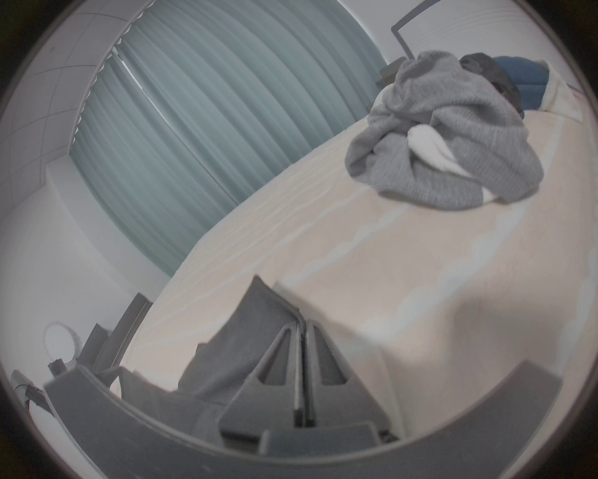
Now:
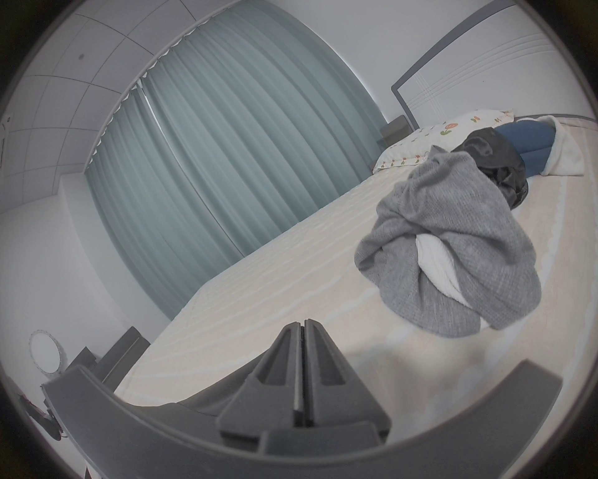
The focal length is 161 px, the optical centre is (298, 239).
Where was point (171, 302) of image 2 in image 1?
[172, 262]
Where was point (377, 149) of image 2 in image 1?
[375, 90]
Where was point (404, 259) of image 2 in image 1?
[394, 147]
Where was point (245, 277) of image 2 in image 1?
[240, 218]
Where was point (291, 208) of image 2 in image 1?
[285, 152]
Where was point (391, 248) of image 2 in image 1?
[381, 145]
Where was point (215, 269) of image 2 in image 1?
[213, 223]
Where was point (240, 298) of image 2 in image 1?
[234, 233]
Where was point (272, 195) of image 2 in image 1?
[264, 140]
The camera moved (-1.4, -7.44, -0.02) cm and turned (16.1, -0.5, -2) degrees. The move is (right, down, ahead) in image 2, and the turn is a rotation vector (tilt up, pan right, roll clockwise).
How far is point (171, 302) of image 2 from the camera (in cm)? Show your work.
Match in image 1: (172, 262)
Lens distortion: too large to triangulate
Depth ≈ 167.7 cm
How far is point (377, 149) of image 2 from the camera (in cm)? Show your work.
Match in image 1: (375, 90)
Lens distortion: too large to triangulate
Depth ≈ 120.4 cm
